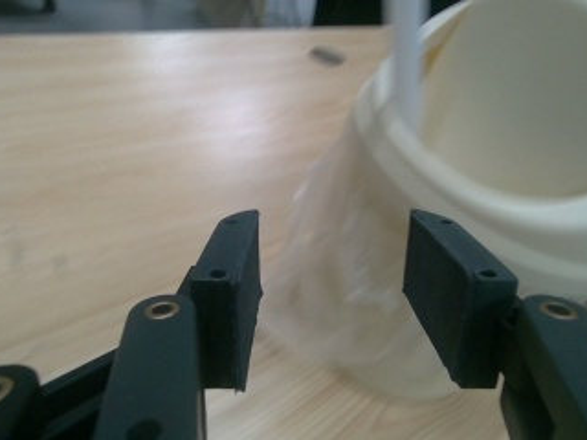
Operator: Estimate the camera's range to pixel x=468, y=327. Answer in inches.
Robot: I'd estimate 2.9 inches.
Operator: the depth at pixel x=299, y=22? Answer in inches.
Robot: Maybe 75.5 inches.
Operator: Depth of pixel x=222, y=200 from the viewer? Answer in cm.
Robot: Somewhere near 30.8 centimetres.
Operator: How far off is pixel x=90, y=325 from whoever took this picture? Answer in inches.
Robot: I'd estimate 8.6 inches.
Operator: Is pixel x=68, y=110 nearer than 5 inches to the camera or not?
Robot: no
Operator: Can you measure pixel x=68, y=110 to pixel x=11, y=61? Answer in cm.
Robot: About 9.4 centimetres apart.
